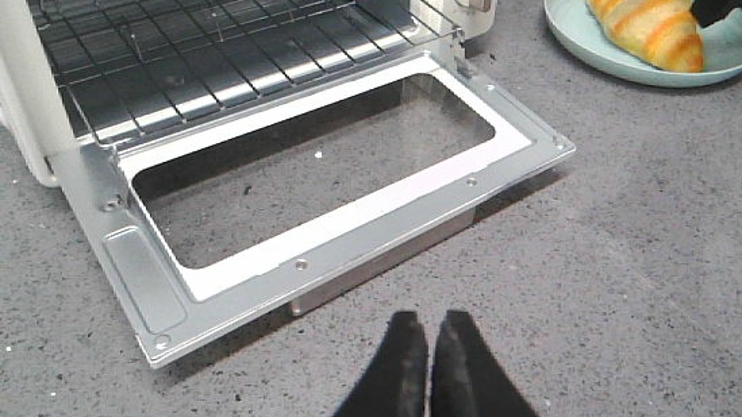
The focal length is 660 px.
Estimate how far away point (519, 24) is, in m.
0.629
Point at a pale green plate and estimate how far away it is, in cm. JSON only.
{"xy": [734, 41], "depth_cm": 62.4}
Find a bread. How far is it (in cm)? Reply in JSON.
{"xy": [646, 20], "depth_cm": 59.0}
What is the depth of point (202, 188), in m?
0.437
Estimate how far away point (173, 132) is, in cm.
41.7
